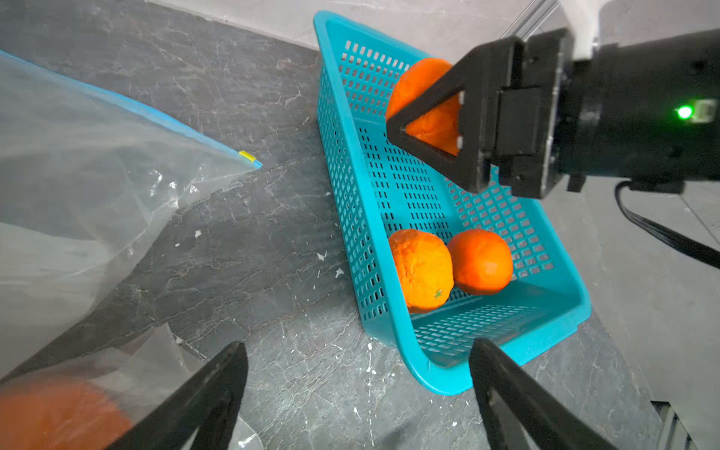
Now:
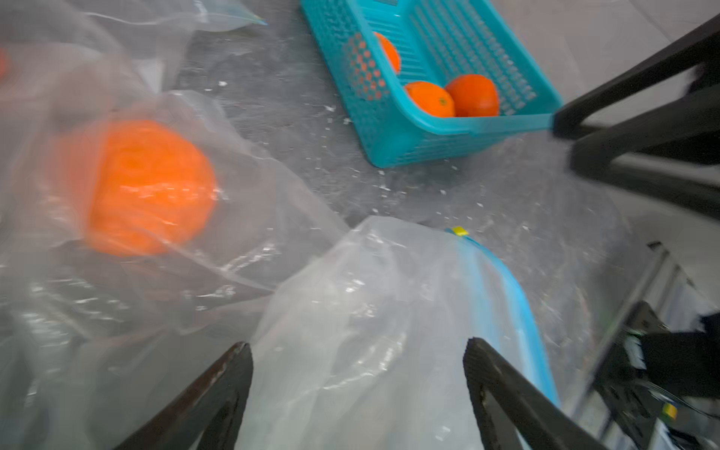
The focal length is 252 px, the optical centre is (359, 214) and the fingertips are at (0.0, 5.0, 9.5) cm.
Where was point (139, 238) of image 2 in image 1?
out of view
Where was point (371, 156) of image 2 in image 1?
[363, 321]
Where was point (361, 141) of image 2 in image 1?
[356, 301]
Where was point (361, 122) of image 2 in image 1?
[357, 278]
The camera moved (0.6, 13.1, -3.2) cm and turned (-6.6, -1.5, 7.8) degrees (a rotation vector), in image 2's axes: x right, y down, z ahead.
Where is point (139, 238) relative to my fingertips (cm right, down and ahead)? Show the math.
Same point in image 1: out of view, so can't triangulate
Depth by eye ≈ 14.4 cm
Right of the camera = (x - centre x) × depth / focal length = (139 - 359) × 14.4 / 252 = -12.6 cm
Down from the camera = (y - centre y) × depth / focal length = (238 - 214) × 14.4 / 252 = 1.4 cm
Offset = (right, down, depth) - fingertips = (-12.6, 1.4, 14.4) - (0.0, 5.0, 9.5) = (-12.6, -3.6, 4.9) cm
Between the fingers? no
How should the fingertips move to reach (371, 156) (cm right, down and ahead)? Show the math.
Same point in image 1: (363, 321)
Lens distortion: small
With the camera's turn undone = (363, 321) rotated by (6.6, 1.5, -7.8) degrees = (381, 287)
Shift in y = 287 - 156 = 131 px
Pixels from centre = 287 - 214 = 73 px
Depth = (focal length × move down - pixels from centre × move ahead) / shift = (252 × 13.1 - 73 × (-3.2)) / 131 = (3301.2 - (-233.6)) / 131 = 3534.8 / 131 = 27.0 cm
Right of the camera ≈ 1.3 cm
Down from the camera ≈ -5.9 cm
Offset = (right, down, depth) - fingertips = (1.3, -5.9, 27.0) - (0.0, 5.0, 9.5) = (1.3, -10.9, 17.5) cm
Between the fingers? no
